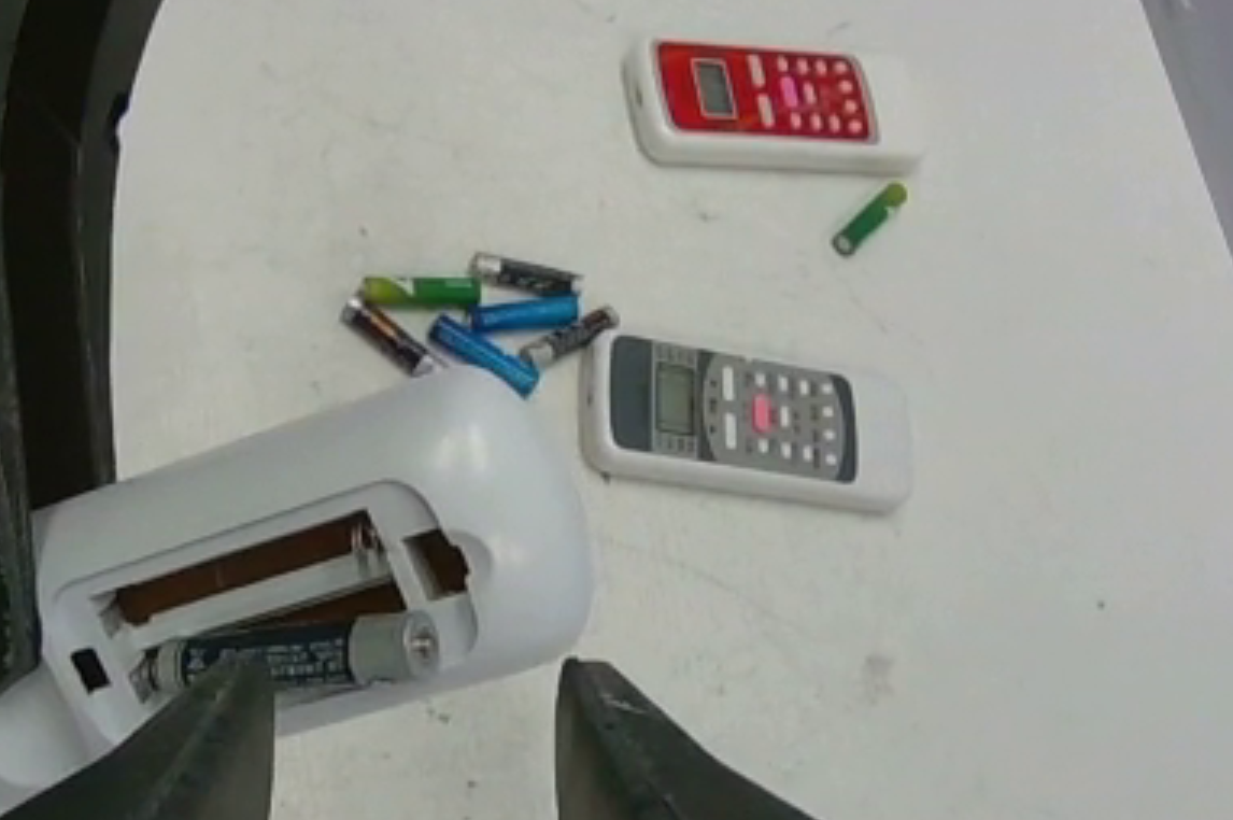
is the white remote control at column 695, row 414 over 7 cm wide
Answer:
no
Of the green battery at column 889, row 198 and the dark battery at column 366, row 650, which has the smaller depth? Answer in a sentence.
Answer:
From the camera's viewpoint, the closer of the green battery at column 889, row 198 and the dark battery at column 366, row 650 is the dark battery.
How far away from the viewer does the white remote control at column 695, row 414 sit (centimetres)? Answer in a sentence.
Answer:
The image puts the white remote control at column 695, row 414 at a depth of 46.7 cm.
